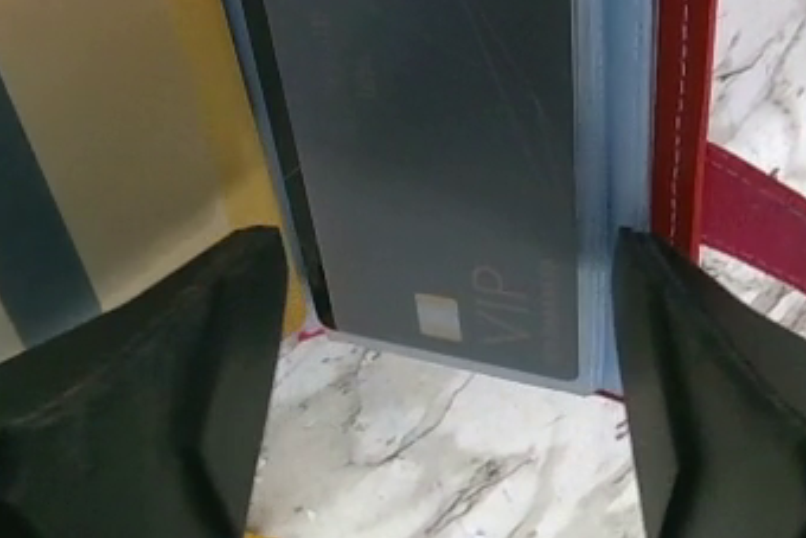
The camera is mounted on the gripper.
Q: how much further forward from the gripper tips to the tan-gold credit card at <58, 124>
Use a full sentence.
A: The gripper's remaining advance to be level with the tan-gold credit card at <58, 124> is 0.3 in.
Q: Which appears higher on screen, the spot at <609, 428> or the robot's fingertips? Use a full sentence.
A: In the picture, the robot's fingertips appear higher than the spot at <609, 428>.
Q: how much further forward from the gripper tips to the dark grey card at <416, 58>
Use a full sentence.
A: The gripper's remaining advance to be level with the dark grey card at <416, 58> is 0.7 in.
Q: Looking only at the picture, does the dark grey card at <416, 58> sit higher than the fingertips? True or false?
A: True.
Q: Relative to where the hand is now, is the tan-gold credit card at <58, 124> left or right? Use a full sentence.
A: To center on the tan-gold credit card at <58, 124>, the arm must translate left.
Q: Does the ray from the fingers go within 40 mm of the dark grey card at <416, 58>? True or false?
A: True
